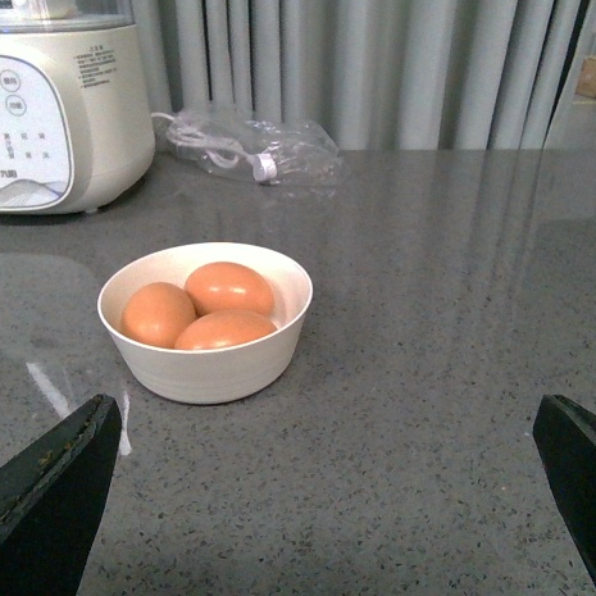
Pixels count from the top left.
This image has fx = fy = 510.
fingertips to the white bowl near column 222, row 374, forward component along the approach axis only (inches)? 4.7in ahead.
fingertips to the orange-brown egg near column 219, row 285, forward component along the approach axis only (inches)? 7.4in ahead.
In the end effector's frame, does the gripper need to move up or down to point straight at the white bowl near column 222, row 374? Move down.
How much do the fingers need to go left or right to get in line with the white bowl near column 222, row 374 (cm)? From here, 3.5cm left.
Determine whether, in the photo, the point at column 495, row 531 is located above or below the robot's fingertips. The point at column 495, row 531 appears below the robot's fingertips in the photo.
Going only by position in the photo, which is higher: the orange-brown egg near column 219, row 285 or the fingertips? In the photo, the orange-brown egg near column 219, row 285 appears higher than the fingertips.
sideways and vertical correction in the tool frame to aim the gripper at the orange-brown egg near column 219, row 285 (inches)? Go 1.7in left and 3.0in down.
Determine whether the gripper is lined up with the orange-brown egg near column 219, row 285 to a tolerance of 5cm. No.
